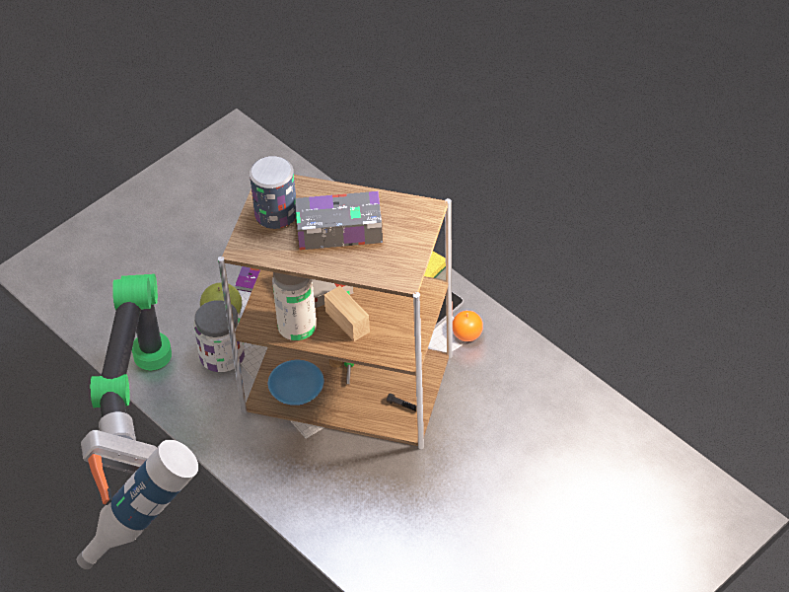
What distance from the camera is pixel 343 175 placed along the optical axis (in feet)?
15.527

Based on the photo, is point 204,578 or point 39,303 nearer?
point 39,303

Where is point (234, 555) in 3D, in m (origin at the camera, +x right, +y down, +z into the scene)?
(-0.348, 0.562, 4.002)

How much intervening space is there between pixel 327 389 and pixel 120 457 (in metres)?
0.483

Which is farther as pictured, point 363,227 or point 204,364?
point 204,364

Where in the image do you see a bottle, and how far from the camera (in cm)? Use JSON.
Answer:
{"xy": [141, 499], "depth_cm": 301.7}

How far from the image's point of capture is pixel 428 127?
190.36 inches

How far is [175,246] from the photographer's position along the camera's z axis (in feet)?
12.224

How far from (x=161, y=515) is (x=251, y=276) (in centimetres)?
71.3

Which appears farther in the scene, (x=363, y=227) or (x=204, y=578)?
(x=204, y=578)

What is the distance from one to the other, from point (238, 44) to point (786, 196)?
5.061 feet

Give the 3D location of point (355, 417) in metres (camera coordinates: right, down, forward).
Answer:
(-0.072, 0.226, 3.422)

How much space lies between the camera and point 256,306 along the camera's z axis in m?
3.328

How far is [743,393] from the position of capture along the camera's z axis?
424.5 centimetres

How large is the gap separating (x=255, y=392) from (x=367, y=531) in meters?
0.373

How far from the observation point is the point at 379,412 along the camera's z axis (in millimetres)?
3428

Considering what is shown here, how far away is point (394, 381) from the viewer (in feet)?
11.399

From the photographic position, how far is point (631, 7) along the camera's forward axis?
16.792 feet
